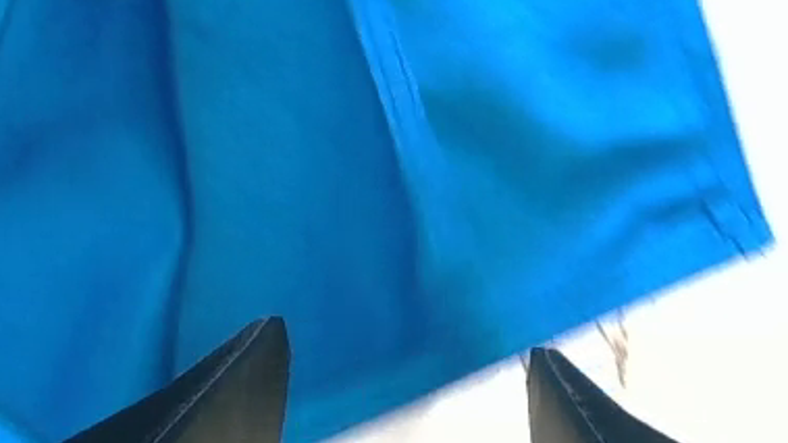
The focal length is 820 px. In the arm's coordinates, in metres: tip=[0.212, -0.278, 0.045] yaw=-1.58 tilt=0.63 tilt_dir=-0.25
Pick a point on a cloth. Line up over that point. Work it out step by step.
Cloth: pixel (329, 42)
Where the gripper would land: (378, 307)
Offset right in the picture ≈ -0.009 m
Offset up in the picture ≈ 0.057 m
Picture right, in the arm's axes = (cos(yaw), sin(yaw)) = (cos(-1.58), sin(-1.58)) = (-0.009, -1.000)
Picture up, in the arm's axes = (-sin(yaw), cos(yaw)) = (1.000, -0.009)
Move = offset right × picture right + offset up × picture up = -0.009 × (-0.009, -1.000) + 0.057 × (1.000, -0.009) = (0.057, 0.008) m
Goal = tip + move = (0.212, -0.278) + (0.057, 0.008) = (0.269, -0.270) m
Length of the move = √(0.057² + 0.008²) = 0.058 m
Lined up before the move (within 0.02 m)? 0.058 ≥ 0.02, so no
